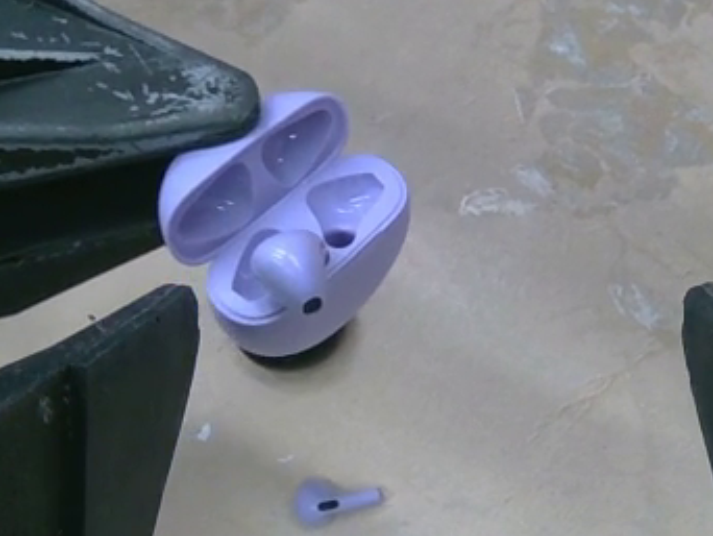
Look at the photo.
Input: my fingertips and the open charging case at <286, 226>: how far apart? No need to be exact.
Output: Around 4 cm to the open charging case at <286, 226>.
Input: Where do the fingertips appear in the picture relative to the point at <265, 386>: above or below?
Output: In the picture, the fingertips are above the point at <265, 386>.
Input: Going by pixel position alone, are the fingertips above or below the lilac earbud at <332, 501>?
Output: The fingertips appear above the lilac earbud at <332, 501> in the image.
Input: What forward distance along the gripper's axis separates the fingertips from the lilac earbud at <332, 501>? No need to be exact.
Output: The lilac earbud at <332, 501> is 3 cm ahead.
